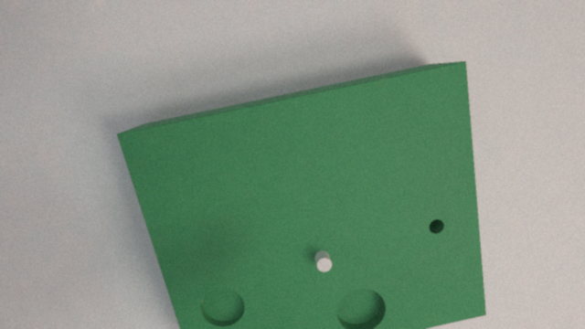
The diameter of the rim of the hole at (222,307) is 2.5 cm.
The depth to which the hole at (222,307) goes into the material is 0.5 cm.
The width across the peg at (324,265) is 0.8 cm.
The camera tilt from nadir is 14 degrees.
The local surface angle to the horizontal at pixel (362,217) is 0 degrees.
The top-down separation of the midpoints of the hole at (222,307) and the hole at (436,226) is 12.8 cm.
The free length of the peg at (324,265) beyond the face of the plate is 0.8 cm.
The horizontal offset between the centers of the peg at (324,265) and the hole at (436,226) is 6.6 cm.
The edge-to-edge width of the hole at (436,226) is 0.9 cm.
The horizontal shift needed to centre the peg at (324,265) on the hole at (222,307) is 6.3 cm.
